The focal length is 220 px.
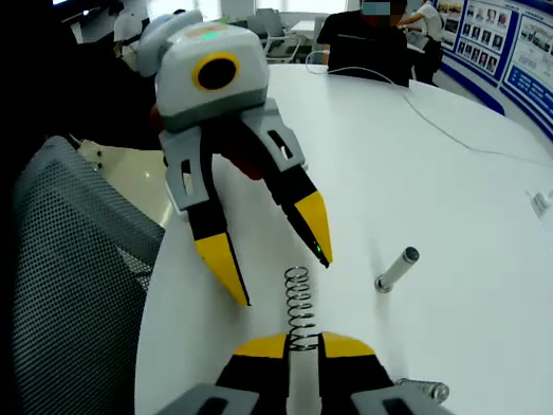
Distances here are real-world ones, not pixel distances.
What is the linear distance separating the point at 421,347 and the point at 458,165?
0.938 ft

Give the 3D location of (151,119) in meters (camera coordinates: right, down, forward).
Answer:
(-0.106, -0.075, 0.156)

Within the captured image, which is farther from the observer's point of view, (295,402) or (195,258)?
(195,258)

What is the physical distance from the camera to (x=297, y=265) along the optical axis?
0.608 ft

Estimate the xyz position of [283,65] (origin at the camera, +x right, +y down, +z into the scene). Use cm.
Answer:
(0.8, -43.1, 57.4)

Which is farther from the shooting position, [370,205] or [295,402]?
[370,205]

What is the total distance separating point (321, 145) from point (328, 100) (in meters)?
0.164

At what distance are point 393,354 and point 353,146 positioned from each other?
0.841 ft

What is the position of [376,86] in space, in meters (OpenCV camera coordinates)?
(0.236, -0.310, 0.455)

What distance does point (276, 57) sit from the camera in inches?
67.92

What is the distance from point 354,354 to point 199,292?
0.145 metres

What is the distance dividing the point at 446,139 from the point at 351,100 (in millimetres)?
201

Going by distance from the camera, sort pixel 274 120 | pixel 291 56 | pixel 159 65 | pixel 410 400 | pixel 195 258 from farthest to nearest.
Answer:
1. pixel 291 56
2. pixel 195 258
3. pixel 274 120
4. pixel 159 65
5. pixel 410 400

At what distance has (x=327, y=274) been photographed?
0.177 m

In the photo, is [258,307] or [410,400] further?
[258,307]

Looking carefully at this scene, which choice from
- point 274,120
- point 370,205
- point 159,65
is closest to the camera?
point 159,65

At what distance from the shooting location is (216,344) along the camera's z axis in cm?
14.6

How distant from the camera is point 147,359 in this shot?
13.6cm

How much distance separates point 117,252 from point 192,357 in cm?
13.0

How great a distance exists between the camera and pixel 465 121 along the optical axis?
373 millimetres

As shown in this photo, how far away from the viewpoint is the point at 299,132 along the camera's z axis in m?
0.313

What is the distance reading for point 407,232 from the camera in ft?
0.643

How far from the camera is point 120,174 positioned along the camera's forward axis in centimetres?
164.5
